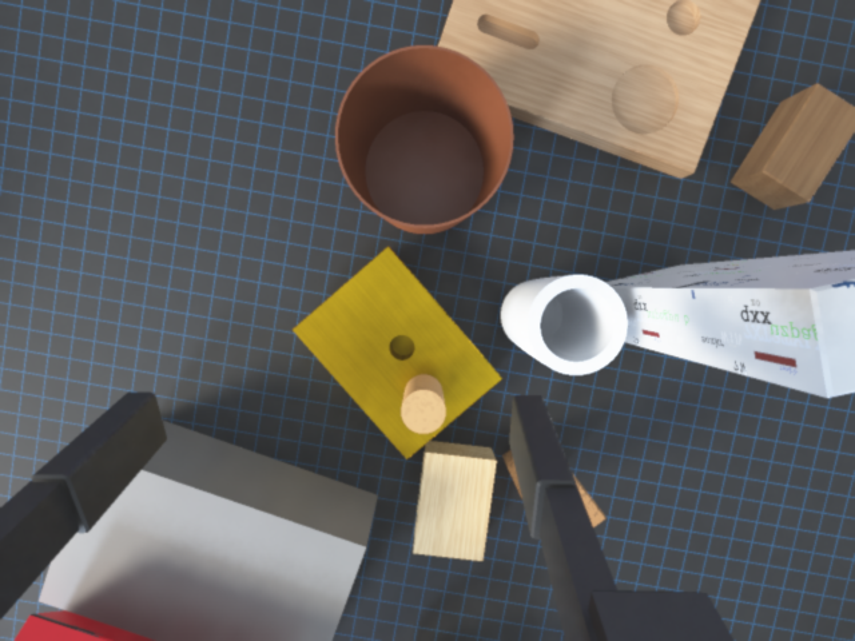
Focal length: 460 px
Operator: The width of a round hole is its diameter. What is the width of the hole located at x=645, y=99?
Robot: roughly 34mm
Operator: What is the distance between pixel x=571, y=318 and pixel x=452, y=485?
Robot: roughly 105mm
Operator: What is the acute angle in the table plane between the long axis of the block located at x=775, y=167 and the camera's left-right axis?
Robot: roughly 59 deg
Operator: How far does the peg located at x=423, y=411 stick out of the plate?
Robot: roughly 34mm
